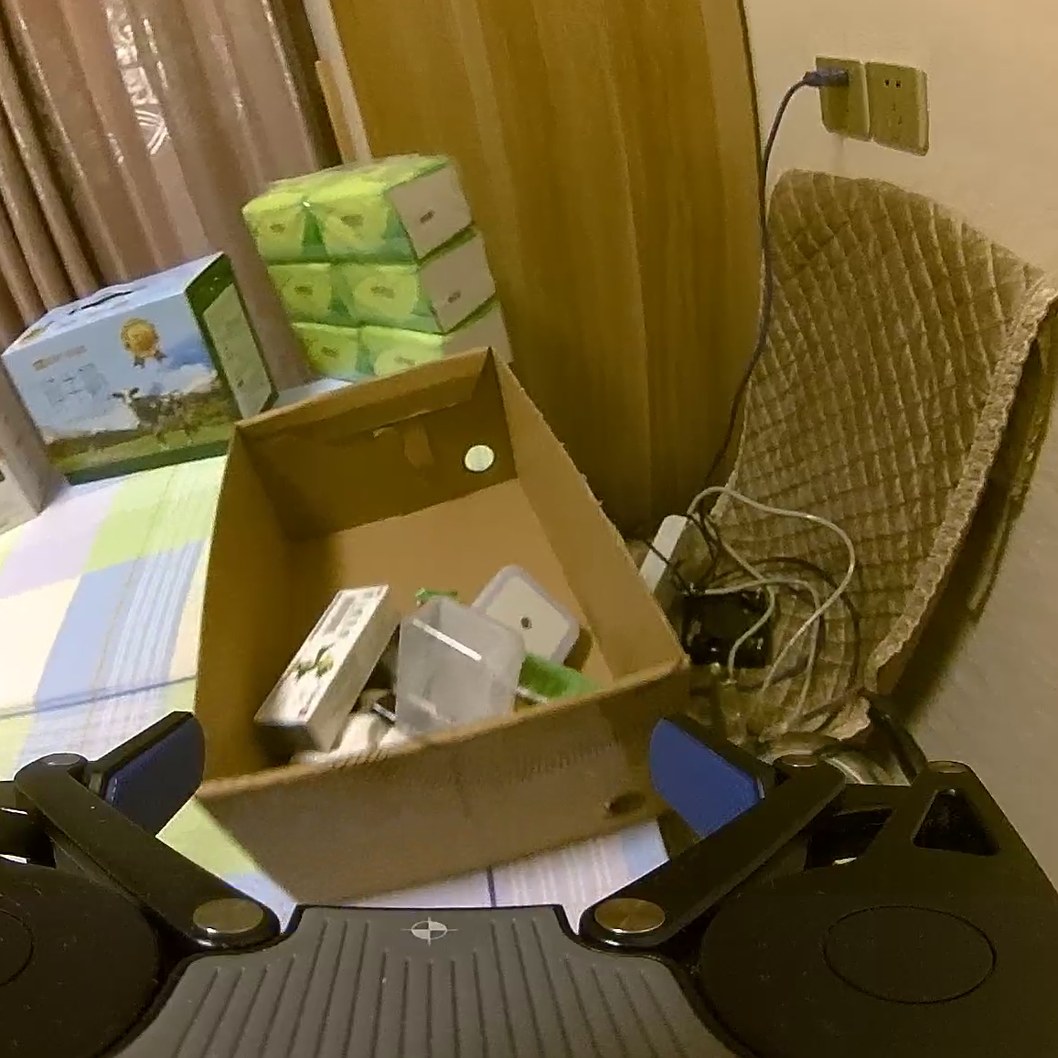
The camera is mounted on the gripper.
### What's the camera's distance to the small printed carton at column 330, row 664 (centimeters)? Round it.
Approximately 39 cm.

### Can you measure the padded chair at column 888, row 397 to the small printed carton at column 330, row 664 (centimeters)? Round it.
Approximately 59 cm.

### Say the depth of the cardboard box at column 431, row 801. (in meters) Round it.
Approximately 0.29 m.

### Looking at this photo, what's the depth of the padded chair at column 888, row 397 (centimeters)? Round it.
Approximately 57 cm.

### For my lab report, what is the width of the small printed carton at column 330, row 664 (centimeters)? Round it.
Approximately 4 cm.

